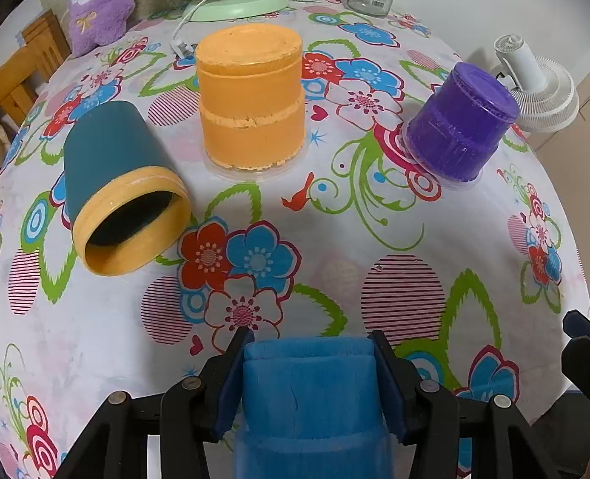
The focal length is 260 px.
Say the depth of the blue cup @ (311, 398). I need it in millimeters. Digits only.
75
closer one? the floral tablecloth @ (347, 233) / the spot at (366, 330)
spot at (366, 330)
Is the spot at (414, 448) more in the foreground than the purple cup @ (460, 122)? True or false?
True.
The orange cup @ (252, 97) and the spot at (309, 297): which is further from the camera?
spot at (309, 297)
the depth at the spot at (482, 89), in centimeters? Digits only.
10.9
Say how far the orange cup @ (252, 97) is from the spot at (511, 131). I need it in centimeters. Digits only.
33.0
